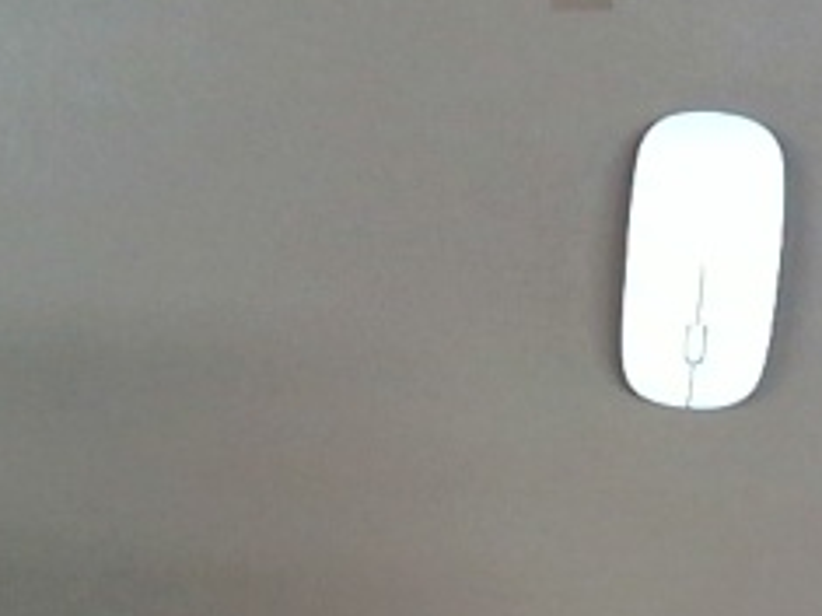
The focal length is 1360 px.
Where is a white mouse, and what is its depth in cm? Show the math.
Location: (708, 169)
Endpoints: (693, 408), (714, 112)
Span in pixels = √((714 - 693)² + (408 - 112)²) = 297 px
Real span ≈ 11.3 cm
Distance from the camera = focal length · real span / span in pixels = 1360 · 11.3 / 297 = 51.7 cm
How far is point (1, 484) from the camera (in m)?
0.547
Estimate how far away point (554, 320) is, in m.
0.535
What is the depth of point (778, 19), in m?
0.510
